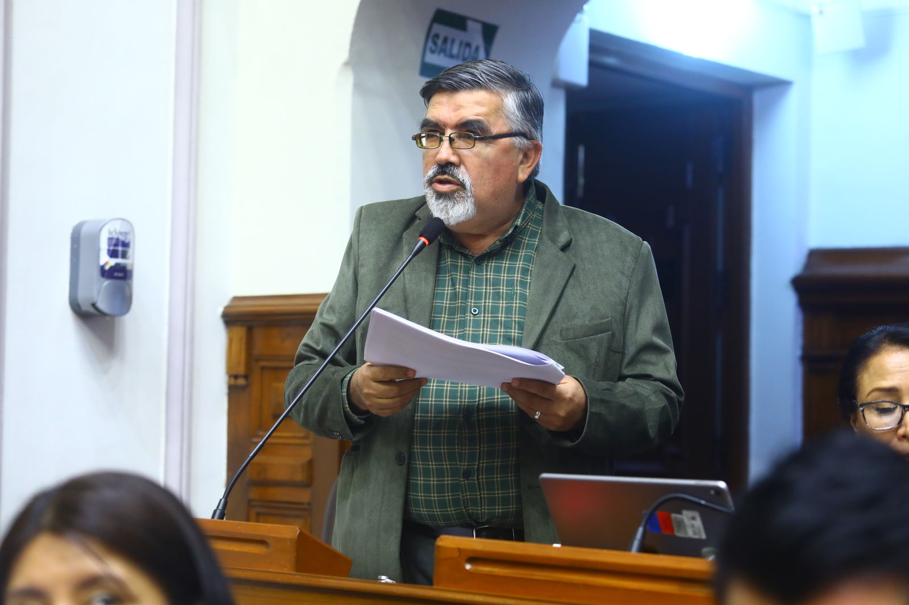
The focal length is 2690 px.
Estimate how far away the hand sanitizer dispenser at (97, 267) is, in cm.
556.2
